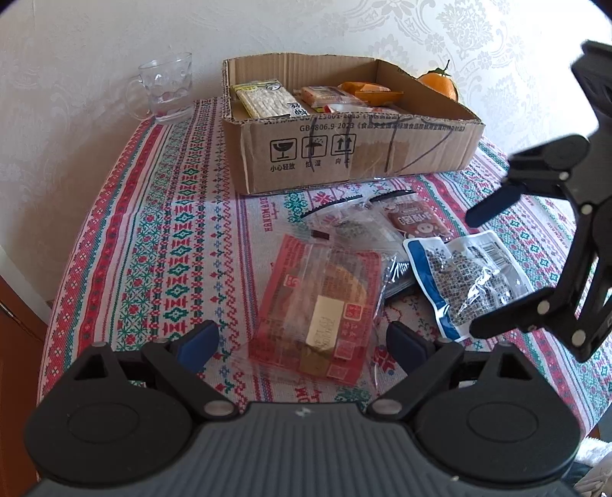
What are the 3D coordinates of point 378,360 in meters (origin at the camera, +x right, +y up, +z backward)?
(0.042, -0.058, -0.148)

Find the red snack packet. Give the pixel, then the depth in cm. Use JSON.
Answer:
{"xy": [321, 306], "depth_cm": 14.2}

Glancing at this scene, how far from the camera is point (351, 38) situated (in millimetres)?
371

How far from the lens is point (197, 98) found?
1.309ft

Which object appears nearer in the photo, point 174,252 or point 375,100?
point 174,252

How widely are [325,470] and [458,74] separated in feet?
2.173

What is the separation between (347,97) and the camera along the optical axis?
31.8 centimetres

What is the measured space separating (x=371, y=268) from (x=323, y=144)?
0.362 ft

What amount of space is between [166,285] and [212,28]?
39.6cm

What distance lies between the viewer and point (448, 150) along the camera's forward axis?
9.53 inches

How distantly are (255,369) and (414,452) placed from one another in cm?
11.4

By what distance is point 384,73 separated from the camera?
1.221 feet

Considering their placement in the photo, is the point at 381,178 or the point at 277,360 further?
the point at 381,178

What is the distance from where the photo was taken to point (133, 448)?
0.131ft

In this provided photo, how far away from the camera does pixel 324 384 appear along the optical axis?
139 millimetres

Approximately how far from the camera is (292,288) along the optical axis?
0.491 ft

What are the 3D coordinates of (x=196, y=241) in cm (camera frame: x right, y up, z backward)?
(-8.0, 1.1, -20.4)

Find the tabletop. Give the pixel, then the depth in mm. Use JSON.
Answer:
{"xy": [153, 237], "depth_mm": 205}

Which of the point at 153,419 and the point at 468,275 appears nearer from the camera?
the point at 153,419
